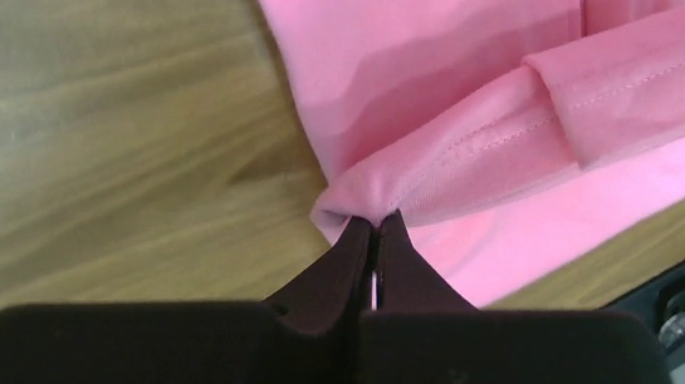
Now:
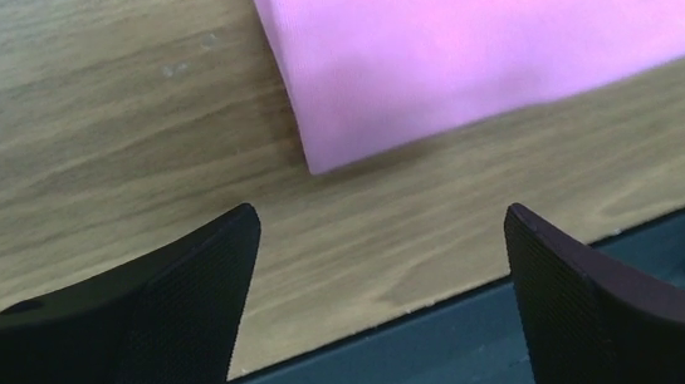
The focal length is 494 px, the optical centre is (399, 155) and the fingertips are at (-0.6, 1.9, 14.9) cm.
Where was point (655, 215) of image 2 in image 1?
[618, 295]
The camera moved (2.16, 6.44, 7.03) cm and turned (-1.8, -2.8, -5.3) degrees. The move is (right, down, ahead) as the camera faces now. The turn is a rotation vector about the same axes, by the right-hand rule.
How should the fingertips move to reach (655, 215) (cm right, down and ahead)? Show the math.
Same point in image 1: (618, 295)
Lens distortion: small
With the camera's turn undone = (618, 295) rotated by (1.8, 2.8, 5.3) degrees = (632, 302)
Disparity in y = 302 - 215 = 87 px
Pixels from centre = 302 - 155 = 147 px
Depth = (focal length × move down - pixels from centre × move ahead) / disparity = (494 × 6.44 - 147 × 7.03) / 87 = (3181.36 - 1033.41) / 87 = 2147.95 / 87 = 24.7 cm
Right of the camera = (x - centre x) × depth / focal length = (655 - 399) × 24.7 / 494 = 12.8 cm
Down from the camera = (y - centre y) × depth / focal length = (215 - 155) × 24.7 / 494 = 3.0 cm
From the fingertips = (right, down, depth) - fingertips = (12.8, 3.0, 24.7) - (-0.6, 1.9, 14.9) = (13.4, 1.1, 9.8) cm
Would the fingertips close on that exact spot? no
